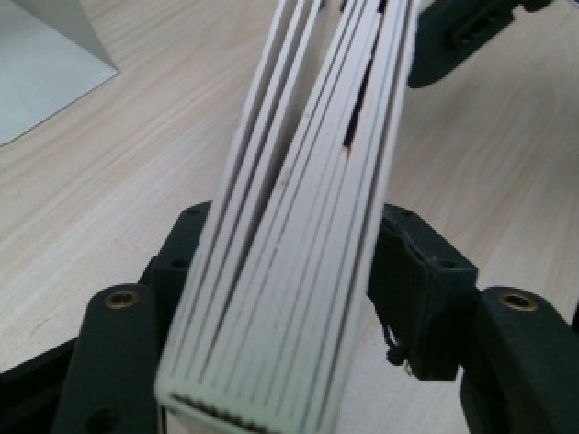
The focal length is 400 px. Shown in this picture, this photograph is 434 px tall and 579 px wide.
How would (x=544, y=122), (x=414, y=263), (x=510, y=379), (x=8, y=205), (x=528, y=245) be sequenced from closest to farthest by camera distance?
(x=510, y=379) < (x=414, y=263) < (x=8, y=205) < (x=528, y=245) < (x=544, y=122)

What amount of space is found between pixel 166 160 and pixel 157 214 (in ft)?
0.110

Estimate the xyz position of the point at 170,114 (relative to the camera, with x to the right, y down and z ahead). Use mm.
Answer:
(-69, -59, 225)

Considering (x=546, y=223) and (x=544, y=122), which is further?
(x=544, y=122)

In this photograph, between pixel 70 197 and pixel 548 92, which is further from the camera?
pixel 548 92

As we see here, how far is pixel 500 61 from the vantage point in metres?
0.299

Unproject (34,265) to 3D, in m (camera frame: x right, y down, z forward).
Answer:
(-0.112, 0.021, 0.167)

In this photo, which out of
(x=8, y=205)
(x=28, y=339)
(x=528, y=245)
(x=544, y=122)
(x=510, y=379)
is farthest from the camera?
(x=544, y=122)

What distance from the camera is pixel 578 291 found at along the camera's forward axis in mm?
204

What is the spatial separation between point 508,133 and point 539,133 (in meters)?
0.022

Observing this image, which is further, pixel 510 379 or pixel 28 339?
pixel 28 339

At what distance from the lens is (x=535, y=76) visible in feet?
0.971

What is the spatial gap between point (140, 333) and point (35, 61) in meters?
0.241

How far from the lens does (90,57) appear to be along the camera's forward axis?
0.238m

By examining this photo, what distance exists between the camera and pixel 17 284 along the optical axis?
0.162 m

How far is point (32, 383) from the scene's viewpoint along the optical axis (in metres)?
0.058

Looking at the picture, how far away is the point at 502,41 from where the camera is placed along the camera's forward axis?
0.314m

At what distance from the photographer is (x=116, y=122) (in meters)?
0.216

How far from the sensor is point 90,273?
0.169m

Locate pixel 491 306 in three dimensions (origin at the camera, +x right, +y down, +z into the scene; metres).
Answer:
(0.034, 0.015, 0.070)

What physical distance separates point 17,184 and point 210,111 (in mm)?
108

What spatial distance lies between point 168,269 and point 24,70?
0.224 m

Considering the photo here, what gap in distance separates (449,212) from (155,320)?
0.618 feet
